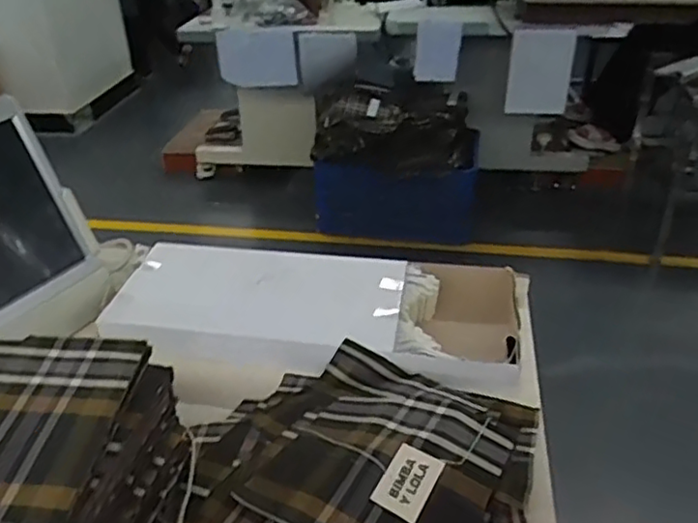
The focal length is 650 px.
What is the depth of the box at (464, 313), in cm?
67.2
